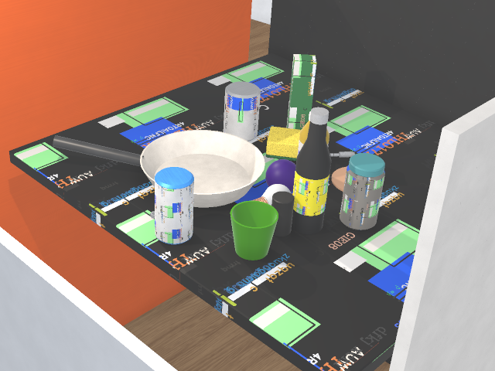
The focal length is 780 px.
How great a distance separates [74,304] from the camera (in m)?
1.02

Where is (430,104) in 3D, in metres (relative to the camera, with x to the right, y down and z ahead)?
(0.417, -0.184, 1.776)

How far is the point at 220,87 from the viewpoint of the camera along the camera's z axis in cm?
187.5

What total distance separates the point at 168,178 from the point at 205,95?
575mm

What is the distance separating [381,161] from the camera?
1.37 metres

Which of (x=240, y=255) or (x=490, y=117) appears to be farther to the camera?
(x=240, y=255)

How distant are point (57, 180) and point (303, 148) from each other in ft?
1.61

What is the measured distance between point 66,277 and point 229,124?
25.97 inches

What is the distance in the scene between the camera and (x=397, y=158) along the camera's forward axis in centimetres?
164.0

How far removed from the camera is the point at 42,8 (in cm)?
160.7

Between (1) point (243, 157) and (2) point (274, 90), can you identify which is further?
(2) point (274, 90)

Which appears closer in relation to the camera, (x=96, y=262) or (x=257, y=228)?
(x=257, y=228)

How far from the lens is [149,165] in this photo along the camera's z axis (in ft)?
4.98

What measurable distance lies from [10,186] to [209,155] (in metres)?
0.48

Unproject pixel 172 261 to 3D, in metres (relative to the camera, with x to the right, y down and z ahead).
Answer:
(-0.125, 0.128, 1.306)

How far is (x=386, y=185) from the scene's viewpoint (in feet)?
5.07

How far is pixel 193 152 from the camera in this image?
1.60 m
